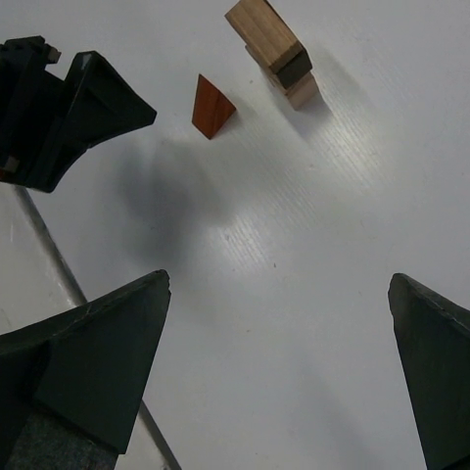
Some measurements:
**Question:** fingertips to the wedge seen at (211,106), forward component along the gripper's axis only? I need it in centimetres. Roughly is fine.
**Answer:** approx. 24 centimetres

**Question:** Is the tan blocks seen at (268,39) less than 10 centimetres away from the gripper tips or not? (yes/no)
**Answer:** no

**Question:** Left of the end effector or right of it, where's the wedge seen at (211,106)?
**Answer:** left

